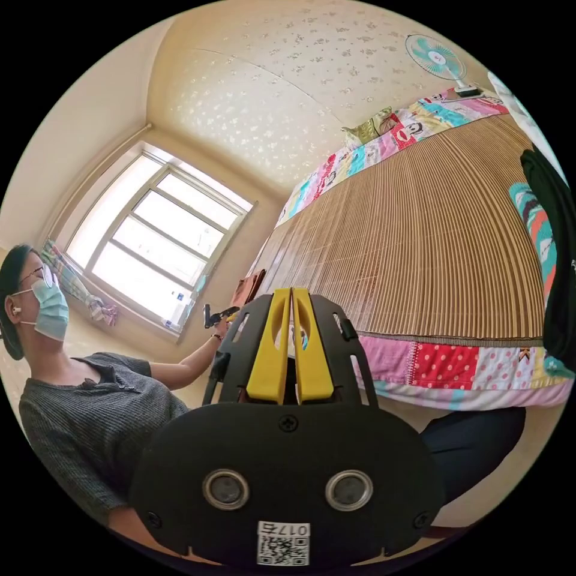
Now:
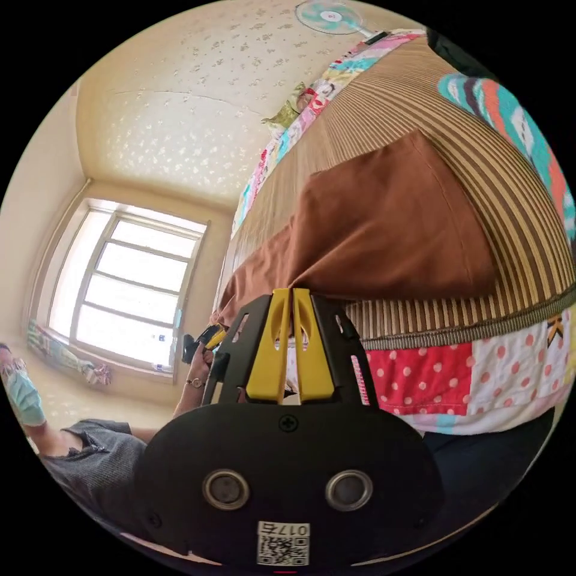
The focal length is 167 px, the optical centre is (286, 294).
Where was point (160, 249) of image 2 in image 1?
[202, 213]
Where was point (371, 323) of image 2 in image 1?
[425, 327]
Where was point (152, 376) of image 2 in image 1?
[158, 330]
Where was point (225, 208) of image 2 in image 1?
[276, 194]
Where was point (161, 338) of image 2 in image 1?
[180, 296]
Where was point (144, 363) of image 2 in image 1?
[154, 316]
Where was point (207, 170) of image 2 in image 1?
[271, 153]
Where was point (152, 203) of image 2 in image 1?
[207, 167]
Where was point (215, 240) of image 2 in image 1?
[257, 221]
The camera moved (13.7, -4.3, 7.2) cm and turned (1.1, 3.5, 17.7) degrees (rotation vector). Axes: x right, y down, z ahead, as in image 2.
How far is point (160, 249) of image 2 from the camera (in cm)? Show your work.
In image 1: (202, 213)
Lens distortion: too large to triangulate
Depth by eye ≈ 171.9 cm
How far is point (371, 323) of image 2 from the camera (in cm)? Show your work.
In image 1: (425, 327)
Lens distortion: too large to triangulate
Depth by eye ≈ 16.3 cm
